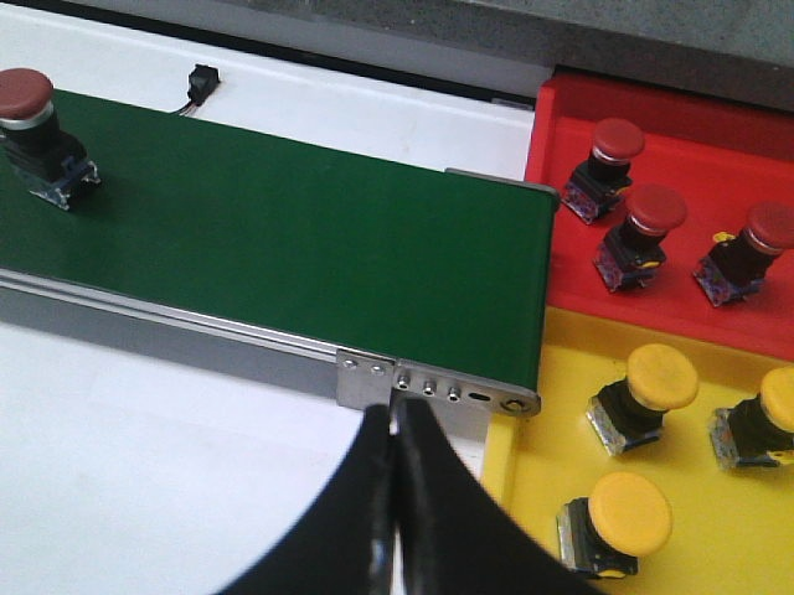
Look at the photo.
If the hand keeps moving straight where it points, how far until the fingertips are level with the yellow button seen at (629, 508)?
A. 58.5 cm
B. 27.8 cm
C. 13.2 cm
C
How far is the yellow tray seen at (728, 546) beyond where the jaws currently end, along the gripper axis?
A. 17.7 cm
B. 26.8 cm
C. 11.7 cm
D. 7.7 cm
A
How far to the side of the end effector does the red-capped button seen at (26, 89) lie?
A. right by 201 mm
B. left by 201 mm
B
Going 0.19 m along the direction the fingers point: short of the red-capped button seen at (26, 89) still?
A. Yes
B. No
A
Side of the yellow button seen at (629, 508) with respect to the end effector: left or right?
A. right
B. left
A
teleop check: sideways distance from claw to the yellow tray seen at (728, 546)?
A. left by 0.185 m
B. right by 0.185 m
B
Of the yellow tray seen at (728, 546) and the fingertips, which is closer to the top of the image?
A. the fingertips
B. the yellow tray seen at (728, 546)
A
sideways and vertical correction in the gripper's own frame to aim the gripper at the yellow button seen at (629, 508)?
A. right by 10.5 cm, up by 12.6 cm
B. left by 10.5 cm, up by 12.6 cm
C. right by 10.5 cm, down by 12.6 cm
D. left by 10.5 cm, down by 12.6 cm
C
